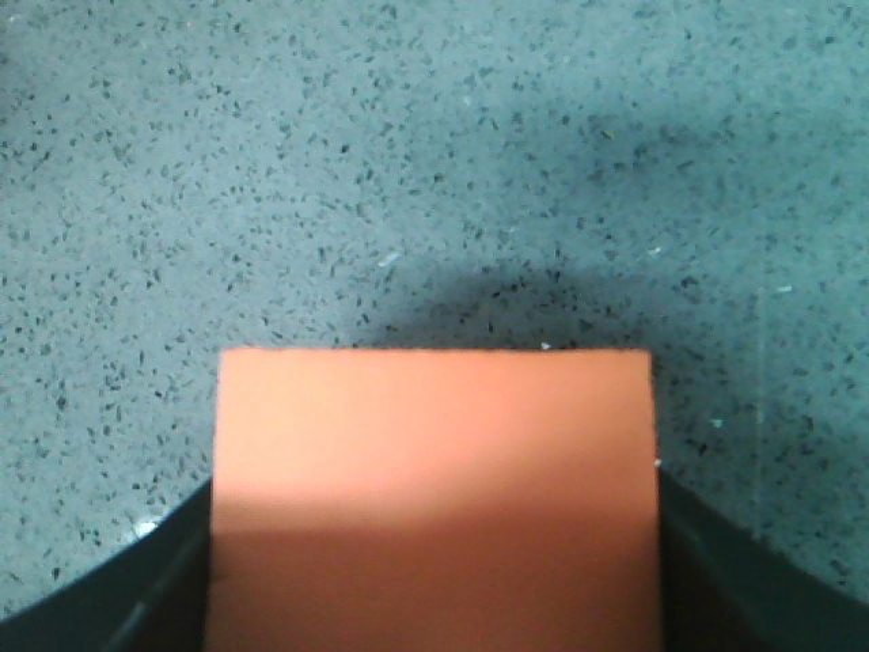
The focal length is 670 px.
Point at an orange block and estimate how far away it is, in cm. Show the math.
Pixel: (417, 501)
Opposite edges: (213, 500), (656, 500)
Span in the image = 656 - 213 = 443 px
Physical span ≈ 5.6 cm
Distance = focal length × physical span / span in the image = 670 × 5.6 / 443 = 8.5 cm
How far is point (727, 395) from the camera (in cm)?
16.7
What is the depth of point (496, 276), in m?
0.174
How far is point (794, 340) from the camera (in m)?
0.167
